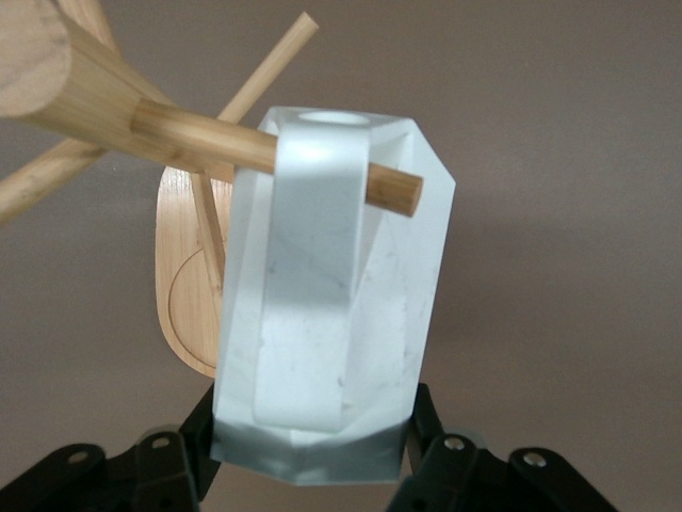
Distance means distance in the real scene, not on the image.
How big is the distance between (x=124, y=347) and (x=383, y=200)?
352mm

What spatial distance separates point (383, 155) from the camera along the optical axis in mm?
108

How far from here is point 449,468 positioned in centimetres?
10.1

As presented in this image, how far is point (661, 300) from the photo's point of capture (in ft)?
1.371

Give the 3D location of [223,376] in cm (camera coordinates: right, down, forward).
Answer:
(-3.6, 3.5, 12.3)

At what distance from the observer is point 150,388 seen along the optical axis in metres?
0.376

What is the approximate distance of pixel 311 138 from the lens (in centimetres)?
9.4

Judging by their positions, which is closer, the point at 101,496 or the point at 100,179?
the point at 101,496

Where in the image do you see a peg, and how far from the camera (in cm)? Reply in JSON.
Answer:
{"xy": [391, 189], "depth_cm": 9.8}

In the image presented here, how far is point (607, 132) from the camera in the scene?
390 mm

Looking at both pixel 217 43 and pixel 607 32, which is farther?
pixel 607 32

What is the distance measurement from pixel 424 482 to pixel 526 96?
0.380 metres

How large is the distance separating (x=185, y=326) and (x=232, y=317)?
27.1cm

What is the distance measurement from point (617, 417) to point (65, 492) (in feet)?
1.635

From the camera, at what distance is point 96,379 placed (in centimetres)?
37.0

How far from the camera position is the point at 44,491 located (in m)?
0.091

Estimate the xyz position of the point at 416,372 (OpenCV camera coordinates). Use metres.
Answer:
(0.022, 0.035, 0.127)

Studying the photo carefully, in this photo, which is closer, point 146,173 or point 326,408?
point 326,408
